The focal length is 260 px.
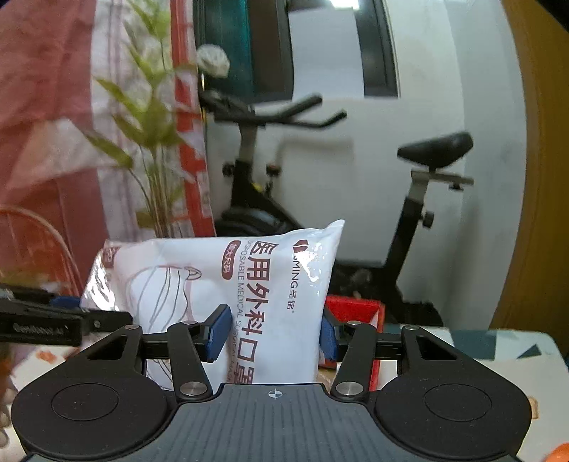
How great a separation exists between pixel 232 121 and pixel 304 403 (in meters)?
0.708

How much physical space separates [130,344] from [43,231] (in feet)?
1.714

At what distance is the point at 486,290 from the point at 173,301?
77.9 cm

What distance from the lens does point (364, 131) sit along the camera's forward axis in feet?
3.083

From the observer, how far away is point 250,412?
0.049 metres

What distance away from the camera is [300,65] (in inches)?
41.34

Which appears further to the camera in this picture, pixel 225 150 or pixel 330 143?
pixel 225 150

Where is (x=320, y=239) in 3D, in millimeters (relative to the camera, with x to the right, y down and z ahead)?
(26, -5, 138)

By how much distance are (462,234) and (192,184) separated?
101.4cm

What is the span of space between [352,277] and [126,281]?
62.5cm

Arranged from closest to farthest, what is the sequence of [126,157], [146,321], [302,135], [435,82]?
[146,321] → [126,157] → [435,82] → [302,135]

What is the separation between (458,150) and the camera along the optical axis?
522mm

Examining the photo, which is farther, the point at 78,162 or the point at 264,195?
the point at 264,195

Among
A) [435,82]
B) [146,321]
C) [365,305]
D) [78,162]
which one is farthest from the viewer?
[435,82]

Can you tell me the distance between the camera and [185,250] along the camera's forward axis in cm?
16.8

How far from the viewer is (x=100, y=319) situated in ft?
0.564

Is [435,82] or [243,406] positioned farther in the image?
[435,82]

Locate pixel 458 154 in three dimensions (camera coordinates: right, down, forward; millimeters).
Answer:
(481, -243, 526)

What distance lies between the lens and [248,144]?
869mm

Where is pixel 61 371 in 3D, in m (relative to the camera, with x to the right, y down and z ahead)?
(-0.058, 0.034, 0.050)

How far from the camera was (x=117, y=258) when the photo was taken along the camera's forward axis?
0.691 feet

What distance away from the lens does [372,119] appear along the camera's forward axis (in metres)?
0.907

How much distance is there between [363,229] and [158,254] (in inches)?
40.06
